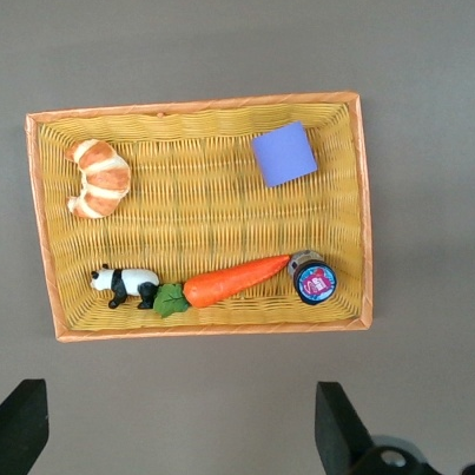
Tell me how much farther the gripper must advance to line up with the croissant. That'd be 40.6 centimetres.
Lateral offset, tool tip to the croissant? 11.9 centimetres to the left.
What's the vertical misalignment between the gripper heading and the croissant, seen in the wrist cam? Move 10.5 centimetres up.
